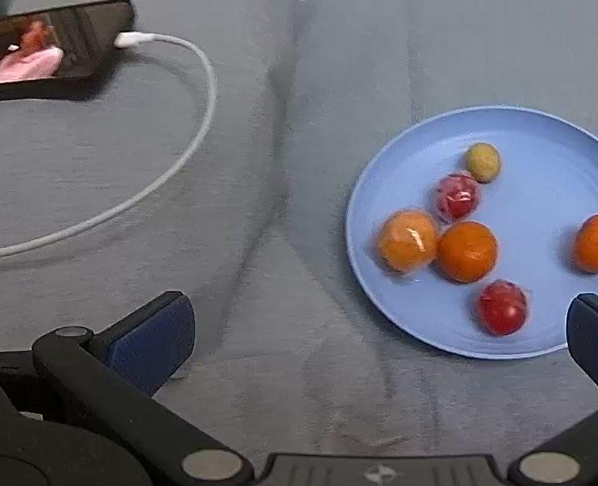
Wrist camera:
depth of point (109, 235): 10.5 inches
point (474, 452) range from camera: 11.8 inches
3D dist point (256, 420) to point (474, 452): 4.9 inches
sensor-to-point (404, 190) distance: 15.6 inches
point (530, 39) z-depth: 18.3 inches
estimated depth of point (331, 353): 12.9 inches
